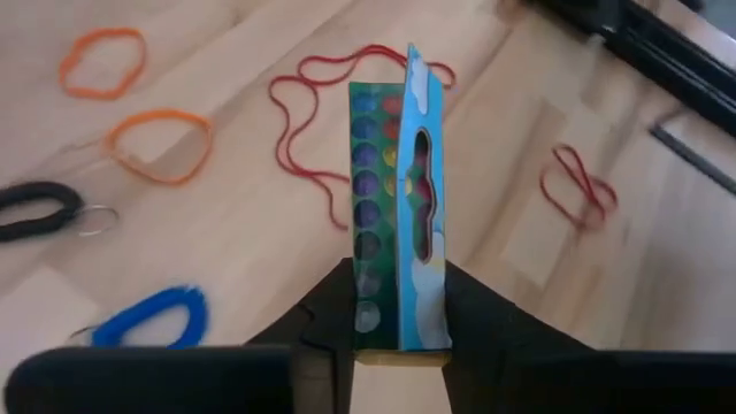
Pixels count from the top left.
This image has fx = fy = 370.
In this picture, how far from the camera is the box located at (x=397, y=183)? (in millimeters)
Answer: That's 76 mm.
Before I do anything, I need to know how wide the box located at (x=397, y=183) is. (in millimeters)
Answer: Something like 19 mm.
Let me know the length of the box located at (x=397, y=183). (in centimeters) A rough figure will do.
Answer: Looks like 6 cm.
